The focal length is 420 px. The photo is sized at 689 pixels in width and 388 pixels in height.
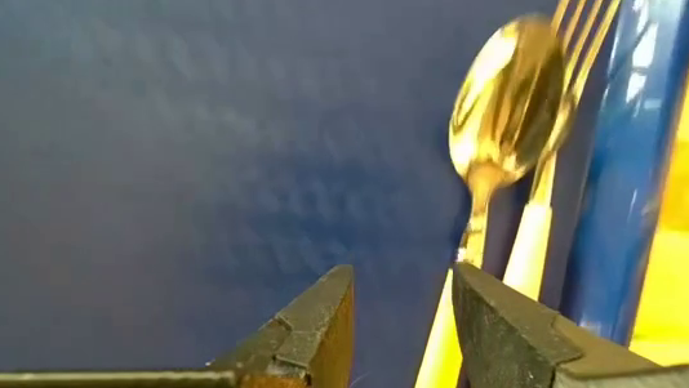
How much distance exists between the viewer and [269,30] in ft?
0.519

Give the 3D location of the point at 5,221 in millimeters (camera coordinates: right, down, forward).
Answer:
(-120, 10, 154)

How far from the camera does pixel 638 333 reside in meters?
0.186

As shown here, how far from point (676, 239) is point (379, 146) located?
0.485 ft

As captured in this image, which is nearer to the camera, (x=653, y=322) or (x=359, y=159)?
(x=359, y=159)

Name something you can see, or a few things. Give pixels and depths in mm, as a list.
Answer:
- spoon (503, 111): 157 mm

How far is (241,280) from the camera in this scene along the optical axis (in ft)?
0.536

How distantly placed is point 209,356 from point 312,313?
11.1 centimetres

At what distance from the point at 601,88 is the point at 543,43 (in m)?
0.042

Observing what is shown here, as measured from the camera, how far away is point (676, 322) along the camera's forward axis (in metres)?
0.188

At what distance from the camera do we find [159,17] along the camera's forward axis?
154 millimetres

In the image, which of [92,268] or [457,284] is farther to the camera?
[92,268]

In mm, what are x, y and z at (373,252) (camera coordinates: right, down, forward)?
(12, 23, 168)

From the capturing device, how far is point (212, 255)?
6.35 inches

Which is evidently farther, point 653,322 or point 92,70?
point 653,322

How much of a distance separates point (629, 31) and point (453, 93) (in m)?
0.082

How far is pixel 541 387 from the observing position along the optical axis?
61mm

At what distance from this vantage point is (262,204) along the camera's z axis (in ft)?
0.531
